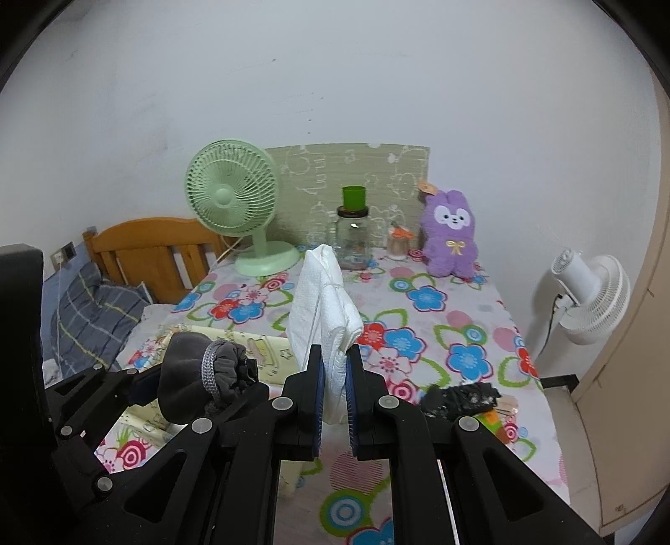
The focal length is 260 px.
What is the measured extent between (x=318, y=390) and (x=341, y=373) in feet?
0.10

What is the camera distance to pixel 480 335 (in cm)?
39.7

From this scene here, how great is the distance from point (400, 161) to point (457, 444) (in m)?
0.65

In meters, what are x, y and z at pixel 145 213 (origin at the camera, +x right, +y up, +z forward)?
(-0.713, 0.282, 0.764)

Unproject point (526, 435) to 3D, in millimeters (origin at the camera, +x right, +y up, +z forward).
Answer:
(256, -196, 227)

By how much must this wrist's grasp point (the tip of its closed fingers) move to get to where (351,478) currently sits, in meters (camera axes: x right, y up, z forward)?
(0.020, -0.172, 0.097)

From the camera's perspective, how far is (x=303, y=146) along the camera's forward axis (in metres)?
0.60

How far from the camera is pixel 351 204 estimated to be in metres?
0.54

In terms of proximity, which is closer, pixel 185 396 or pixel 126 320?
pixel 185 396

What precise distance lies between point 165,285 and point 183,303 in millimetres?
519

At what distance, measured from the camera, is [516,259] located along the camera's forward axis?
0.65m

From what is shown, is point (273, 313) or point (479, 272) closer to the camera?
point (273, 313)

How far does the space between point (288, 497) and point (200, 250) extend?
0.80 m

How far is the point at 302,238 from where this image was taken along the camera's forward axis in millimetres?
743

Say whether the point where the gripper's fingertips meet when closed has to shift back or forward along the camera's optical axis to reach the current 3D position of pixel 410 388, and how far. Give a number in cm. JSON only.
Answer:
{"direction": "forward", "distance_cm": 19.6}

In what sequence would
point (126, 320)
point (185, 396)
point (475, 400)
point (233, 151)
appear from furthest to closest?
point (126, 320) > point (233, 151) > point (475, 400) > point (185, 396)

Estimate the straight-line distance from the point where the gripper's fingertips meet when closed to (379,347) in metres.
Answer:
0.28

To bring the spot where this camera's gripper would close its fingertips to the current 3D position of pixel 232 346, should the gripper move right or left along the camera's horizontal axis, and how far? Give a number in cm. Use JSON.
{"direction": "left", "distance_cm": 5.6}

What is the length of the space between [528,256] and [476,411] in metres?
0.63

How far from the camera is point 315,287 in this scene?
14.5 centimetres

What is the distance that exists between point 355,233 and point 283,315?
0.24 metres

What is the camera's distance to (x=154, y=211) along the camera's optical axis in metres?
0.76

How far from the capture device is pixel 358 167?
2.002 feet

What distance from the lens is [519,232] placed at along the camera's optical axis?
1.992 feet

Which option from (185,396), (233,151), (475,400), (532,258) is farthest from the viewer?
(532,258)

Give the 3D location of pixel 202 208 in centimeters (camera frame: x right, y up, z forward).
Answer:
(-27.9, 16.8, 48.3)
